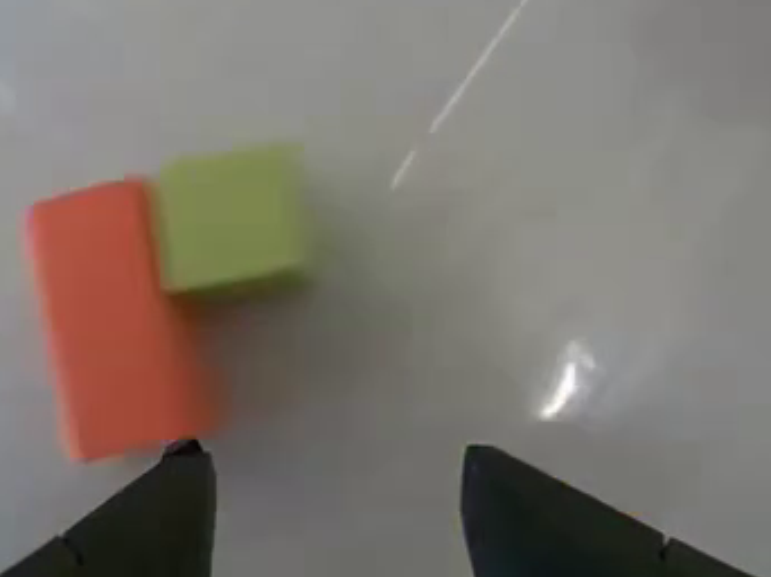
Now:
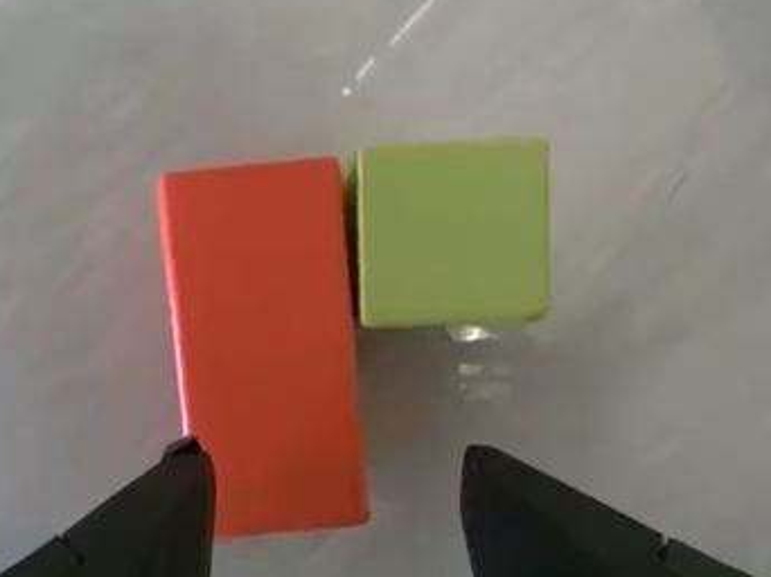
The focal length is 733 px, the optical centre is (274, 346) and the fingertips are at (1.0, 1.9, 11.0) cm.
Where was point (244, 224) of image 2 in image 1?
[85, 232]
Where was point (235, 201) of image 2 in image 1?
[77, 217]
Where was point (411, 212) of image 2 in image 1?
[198, 209]
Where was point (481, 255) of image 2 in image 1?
[250, 233]
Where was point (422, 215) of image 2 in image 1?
[206, 209]
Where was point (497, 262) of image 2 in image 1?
[261, 236]
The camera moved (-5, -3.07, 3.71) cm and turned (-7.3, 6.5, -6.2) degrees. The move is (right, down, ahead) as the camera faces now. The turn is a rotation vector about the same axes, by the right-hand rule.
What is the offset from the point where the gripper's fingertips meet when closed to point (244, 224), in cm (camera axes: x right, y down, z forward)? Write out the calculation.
Same point in image 1: (85, 232)
Lens distortion: small
Without the rotation = (85, 232) rotated by (7.3, -6.5, 6.2) degrees = (6, 102)
Shift in x = 6 - 244 = -238 px
Pixels from centre = 6 - 274 = -268 px
Depth = (focal length * move right - pixels from centre * move ahead) / shift = (733 * (-5) - (-268) * 3.71) / (-238) = (-3665 - (-994.28)) / (-238) = -2670.72 / (-238) = 11.2 cm
Right of the camera = (x - centre x) * depth / focal length = (244 - 274) * 11.2 / 733 = -0.5 cm
Down from the camera = (y - centre y) * depth / focal length = (224 - 346) * 11.2 / 733 = -1.9 cm
Offset = (right, down, depth) - fingertips = (-0.5, -1.9, 11.2) - (1.0, 1.9, 11.0) = (-1.5, -3.8, 0.2) cm
Would the fingertips close on that exact spot? no
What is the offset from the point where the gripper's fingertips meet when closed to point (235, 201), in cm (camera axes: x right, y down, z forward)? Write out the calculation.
Same point in image 1: (77, 217)
Lens distortion: small
Without the rotation = (77, 217) rotated by (7.3, -6.5, 6.2) degrees = (-2, 84)
Shift in x = -2 - 235 = -237 px
Pixels from centre = -2 - 274 = -276 px
Depth = (focal length * move right - pixels from centre * move ahead) / shift = (733 * (-5) - (-276) * 3.71) / (-237) = (-3665 - (-1023.96)) / (-237) = -2641.04 / (-237) = 11.1 cm
Right of the camera = (x - centre x) * depth / focal length = (235 - 274) * 11.1 / 733 = -0.6 cm
Down from the camera = (y - centre y) * depth / focal length = (201 - 346) * 11.1 / 733 = -2.2 cm
Offset = (right, down, depth) - fingertips = (-0.6, -2.2, 11.1) - (1.0, 1.9, 11.0) = (-1.6, -4.1, 0.1) cm
Would the fingertips close on that exact spot? no
